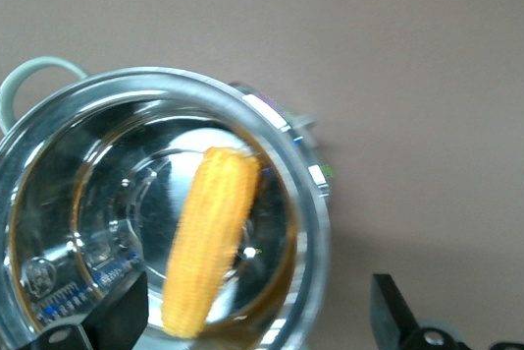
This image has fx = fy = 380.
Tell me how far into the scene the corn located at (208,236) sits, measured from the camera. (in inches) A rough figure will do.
roughly 11 inches
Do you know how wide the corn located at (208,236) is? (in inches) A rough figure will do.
roughly 2 inches
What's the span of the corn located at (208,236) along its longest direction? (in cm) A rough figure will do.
roughly 15 centimeters
